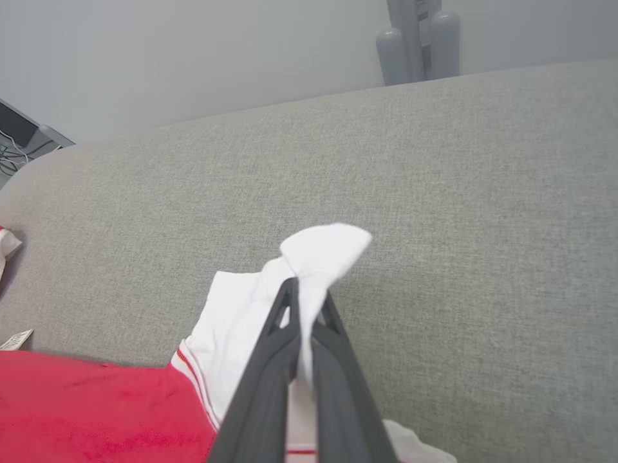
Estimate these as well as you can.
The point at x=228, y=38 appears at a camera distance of 49.7 centimetres.
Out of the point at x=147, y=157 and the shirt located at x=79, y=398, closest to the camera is the shirt located at x=79, y=398.
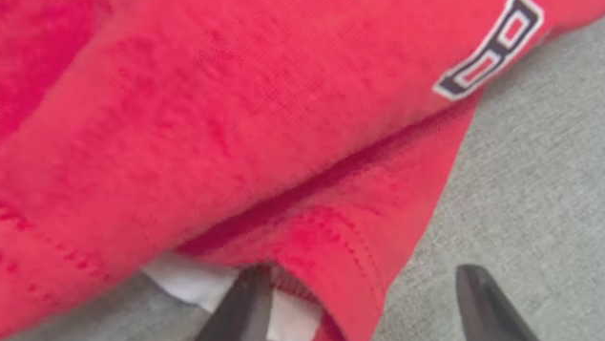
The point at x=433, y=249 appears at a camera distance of 11.5 centimetres.
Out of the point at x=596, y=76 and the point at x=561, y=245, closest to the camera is the point at x=561, y=245.
